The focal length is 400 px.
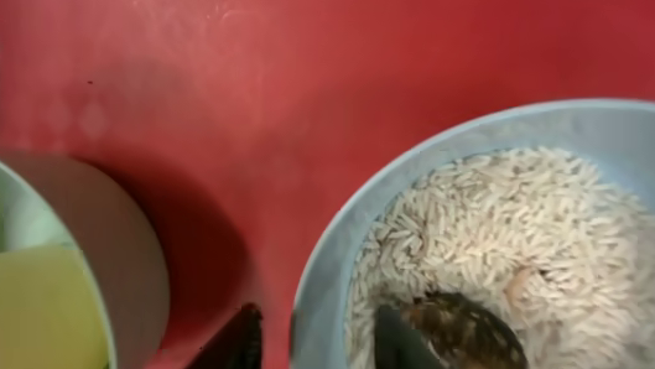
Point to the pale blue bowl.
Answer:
(333, 250)

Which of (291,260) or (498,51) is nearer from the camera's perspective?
(498,51)

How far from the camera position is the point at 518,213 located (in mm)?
113

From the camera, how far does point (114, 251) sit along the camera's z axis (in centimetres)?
12.2

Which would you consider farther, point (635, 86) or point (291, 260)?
point (291, 260)

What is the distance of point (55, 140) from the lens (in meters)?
0.158

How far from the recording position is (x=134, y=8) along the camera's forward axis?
140mm

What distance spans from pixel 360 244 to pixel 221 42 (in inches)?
3.25

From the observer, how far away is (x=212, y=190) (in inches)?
5.77

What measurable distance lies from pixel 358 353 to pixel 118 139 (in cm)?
11.7

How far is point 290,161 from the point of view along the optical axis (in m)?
0.138

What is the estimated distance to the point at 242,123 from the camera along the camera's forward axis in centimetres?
13.9

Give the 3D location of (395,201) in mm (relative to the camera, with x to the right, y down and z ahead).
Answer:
(20, 5, 120)

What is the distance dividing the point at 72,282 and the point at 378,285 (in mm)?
105

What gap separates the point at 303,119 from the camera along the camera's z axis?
13.4 centimetres

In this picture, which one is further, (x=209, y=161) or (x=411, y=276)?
(x=209, y=161)

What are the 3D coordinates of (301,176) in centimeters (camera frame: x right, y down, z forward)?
(-0.9, -0.3, 13.8)

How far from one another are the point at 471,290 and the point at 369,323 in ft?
0.104
